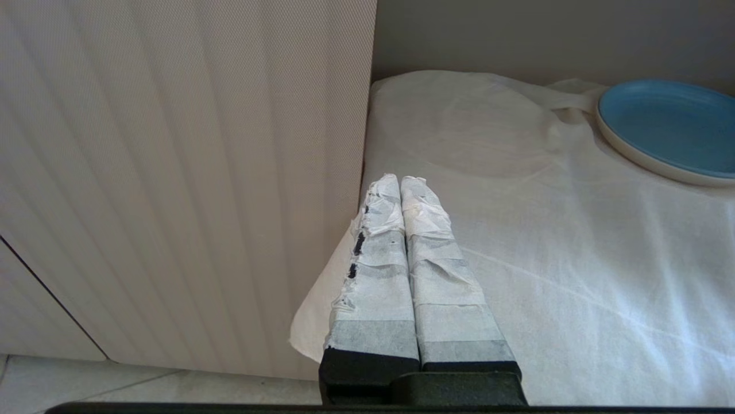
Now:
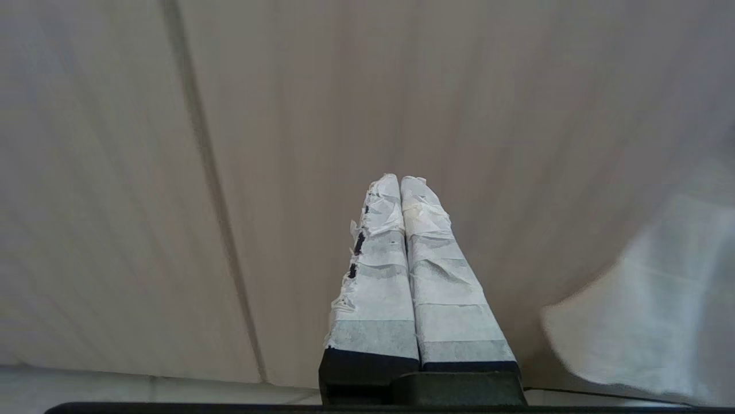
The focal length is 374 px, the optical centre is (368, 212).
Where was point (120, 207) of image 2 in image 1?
out of view
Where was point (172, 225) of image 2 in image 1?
out of view
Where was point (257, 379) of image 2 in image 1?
[101, 357]
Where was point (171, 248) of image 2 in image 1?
out of view
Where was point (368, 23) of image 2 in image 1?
out of view
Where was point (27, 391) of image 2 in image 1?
out of view
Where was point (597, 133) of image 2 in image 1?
[248, 84]
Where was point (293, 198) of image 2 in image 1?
out of view
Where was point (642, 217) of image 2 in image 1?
[356, 180]
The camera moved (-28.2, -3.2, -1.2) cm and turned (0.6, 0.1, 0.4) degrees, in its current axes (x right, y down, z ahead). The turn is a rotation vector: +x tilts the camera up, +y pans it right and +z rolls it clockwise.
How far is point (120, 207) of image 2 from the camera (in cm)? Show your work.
Same point in image 1: out of view, so can't triangulate
Depth ≈ 38.3 cm
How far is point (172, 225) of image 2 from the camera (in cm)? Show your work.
Same point in image 1: out of view, so can't triangulate
Depth ≈ 40.1 cm
